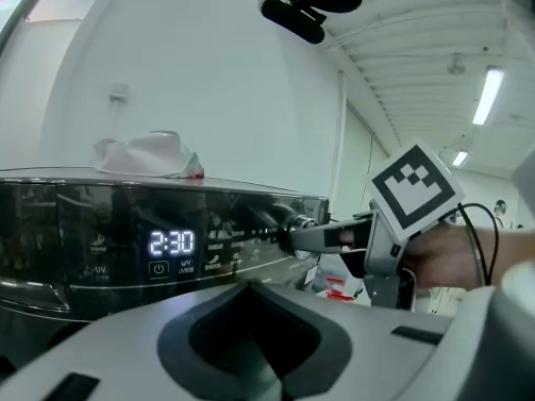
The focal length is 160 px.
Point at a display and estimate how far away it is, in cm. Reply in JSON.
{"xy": [174, 243], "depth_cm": 14.0}
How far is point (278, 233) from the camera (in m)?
0.217
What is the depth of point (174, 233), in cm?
13.9
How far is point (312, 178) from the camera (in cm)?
185.6
